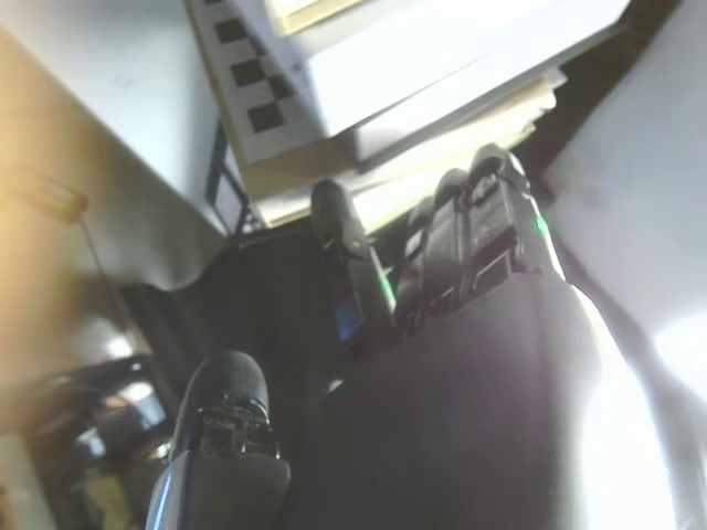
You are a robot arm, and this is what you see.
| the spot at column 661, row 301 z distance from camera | 37.6 cm |
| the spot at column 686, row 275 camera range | 33.7 cm |
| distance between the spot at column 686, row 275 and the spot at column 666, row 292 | 3.3 cm |
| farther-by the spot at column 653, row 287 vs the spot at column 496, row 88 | 22.5 cm |
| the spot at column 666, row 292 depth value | 36.5 cm |
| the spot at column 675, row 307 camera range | 36.4 cm |
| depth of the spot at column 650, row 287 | 37.9 cm |
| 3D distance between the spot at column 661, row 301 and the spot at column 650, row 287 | 1.8 cm |
